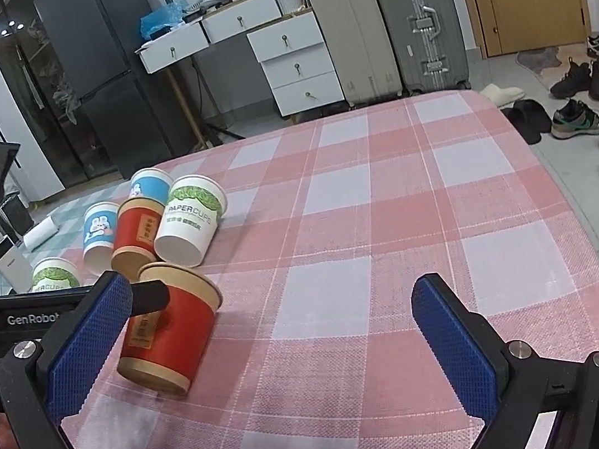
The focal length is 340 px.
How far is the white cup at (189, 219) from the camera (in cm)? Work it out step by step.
Physical size ~ 5.9 cm
Endpoints: (164, 212), (216, 228)
Apparent size = sqrt((216 - 164)**2 + (228 - 212)**2) = 54 px
Distance from the camera = focal length * physical size / apparent size = 340 * 5.9 / 54 = 37.1 cm
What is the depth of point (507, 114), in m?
1.139
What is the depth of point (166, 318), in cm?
21.9
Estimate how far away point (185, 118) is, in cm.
220.6
